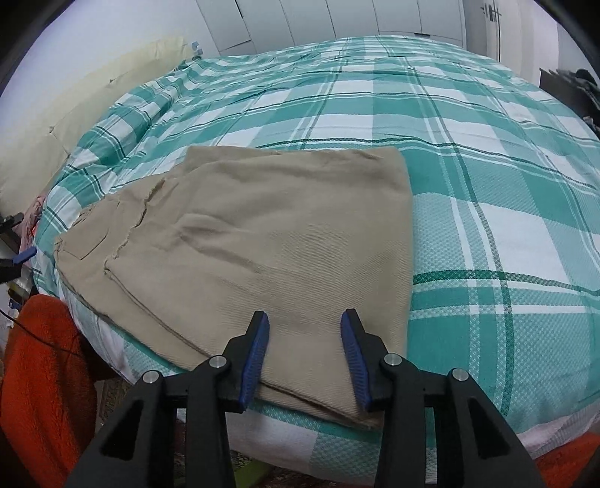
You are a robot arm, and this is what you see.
The point at (464, 170) has a depth from the camera of 0.17 metres.
The point at (453, 187) has a depth from the camera of 0.16 metres.
The point at (143, 193) has a depth from the camera of 0.29 metres.
The point at (134, 225) has a depth from the camera of 0.25 metres.
